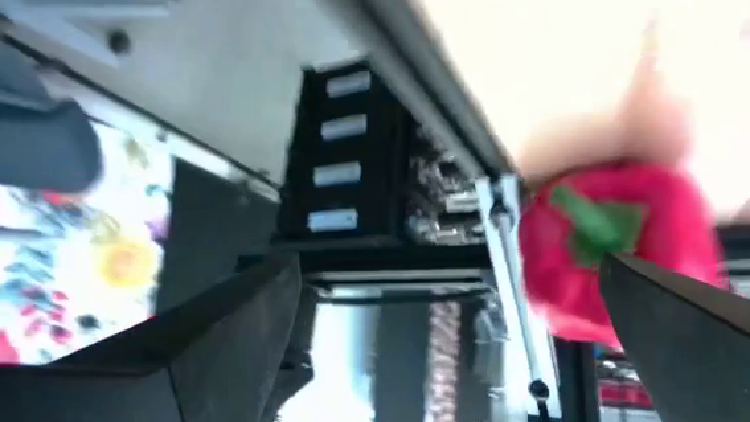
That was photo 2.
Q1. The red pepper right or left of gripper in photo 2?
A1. right

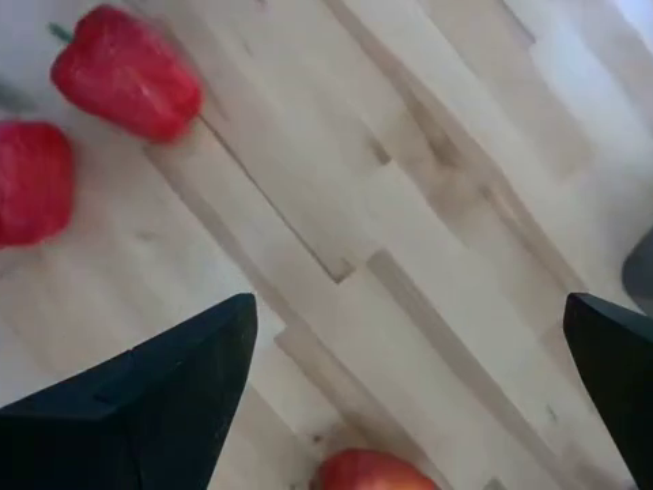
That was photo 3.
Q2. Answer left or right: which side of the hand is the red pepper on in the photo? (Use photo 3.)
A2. left

